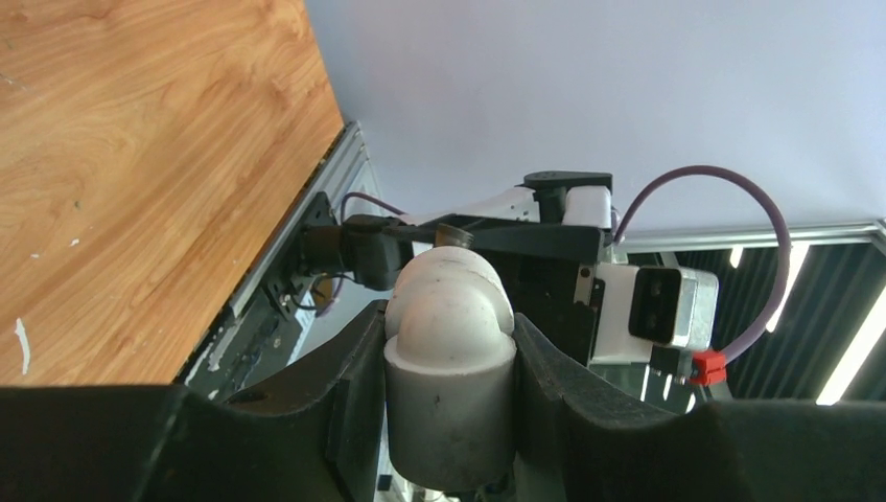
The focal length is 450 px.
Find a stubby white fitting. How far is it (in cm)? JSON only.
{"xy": [450, 349], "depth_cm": 10.4}
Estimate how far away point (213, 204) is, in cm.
43.5
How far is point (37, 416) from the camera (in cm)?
3.3
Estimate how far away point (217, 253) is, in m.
0.44
